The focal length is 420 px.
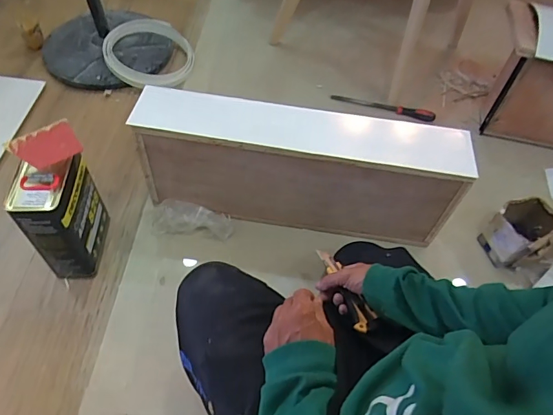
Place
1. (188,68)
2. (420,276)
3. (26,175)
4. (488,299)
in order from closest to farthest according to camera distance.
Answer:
(488,299)
(420,276)
(26,175)
(188,68)

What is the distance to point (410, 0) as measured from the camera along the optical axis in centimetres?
148.8

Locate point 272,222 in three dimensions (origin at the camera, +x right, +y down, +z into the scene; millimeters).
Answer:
(-10, 35, 982)

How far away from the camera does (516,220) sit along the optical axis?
0.953m

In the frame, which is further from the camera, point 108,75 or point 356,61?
point 356,61

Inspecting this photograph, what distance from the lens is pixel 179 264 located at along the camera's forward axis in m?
0.878

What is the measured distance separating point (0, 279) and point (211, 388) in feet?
1.962

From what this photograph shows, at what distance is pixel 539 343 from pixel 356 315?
1.038 ft

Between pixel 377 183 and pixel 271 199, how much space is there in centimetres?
22.9

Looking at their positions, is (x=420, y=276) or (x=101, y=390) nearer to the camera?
(x=420, y=276)

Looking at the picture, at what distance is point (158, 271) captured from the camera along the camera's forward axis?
0.859 m

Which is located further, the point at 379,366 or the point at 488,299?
the point at 488,299

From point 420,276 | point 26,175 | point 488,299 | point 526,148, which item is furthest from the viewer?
point 526,148

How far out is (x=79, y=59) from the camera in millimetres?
1202

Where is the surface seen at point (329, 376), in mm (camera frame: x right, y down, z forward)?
(59, 189, 476)

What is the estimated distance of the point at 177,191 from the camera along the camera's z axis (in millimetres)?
919

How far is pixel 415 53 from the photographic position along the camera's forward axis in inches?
53.62

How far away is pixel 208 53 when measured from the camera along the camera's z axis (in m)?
1.310

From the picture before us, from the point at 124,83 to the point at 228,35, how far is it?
0.387m

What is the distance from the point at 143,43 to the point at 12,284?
0.755 metres

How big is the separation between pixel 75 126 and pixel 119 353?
67.9 cm

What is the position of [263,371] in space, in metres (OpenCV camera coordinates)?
(-0.016, 0.202, 0.525)

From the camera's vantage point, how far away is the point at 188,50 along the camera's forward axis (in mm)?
1266
